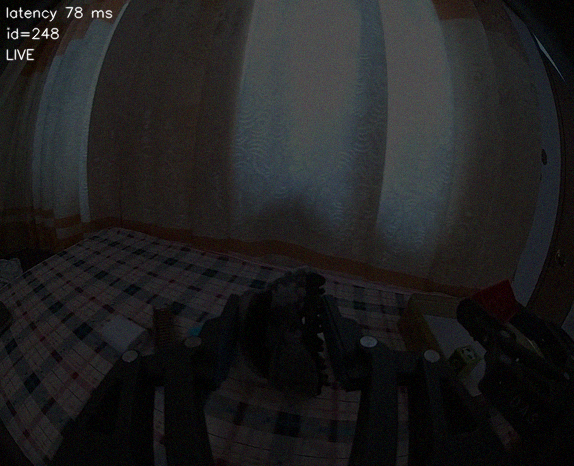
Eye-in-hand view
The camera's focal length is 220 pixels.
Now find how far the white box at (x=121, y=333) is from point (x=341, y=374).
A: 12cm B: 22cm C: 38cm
B
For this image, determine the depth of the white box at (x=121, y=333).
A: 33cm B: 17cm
B
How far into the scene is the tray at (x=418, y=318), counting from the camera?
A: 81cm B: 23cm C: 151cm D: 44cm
B
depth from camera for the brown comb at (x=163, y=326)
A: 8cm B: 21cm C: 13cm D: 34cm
B
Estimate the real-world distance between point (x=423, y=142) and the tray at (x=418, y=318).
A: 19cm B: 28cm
B
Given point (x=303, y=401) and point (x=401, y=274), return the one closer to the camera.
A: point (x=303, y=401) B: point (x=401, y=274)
A
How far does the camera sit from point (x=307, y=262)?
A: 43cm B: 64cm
A
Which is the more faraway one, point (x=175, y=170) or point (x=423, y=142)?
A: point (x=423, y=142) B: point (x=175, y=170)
B
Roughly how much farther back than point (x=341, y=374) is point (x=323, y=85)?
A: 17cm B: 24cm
B
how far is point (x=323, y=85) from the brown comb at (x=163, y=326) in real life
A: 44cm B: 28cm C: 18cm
A
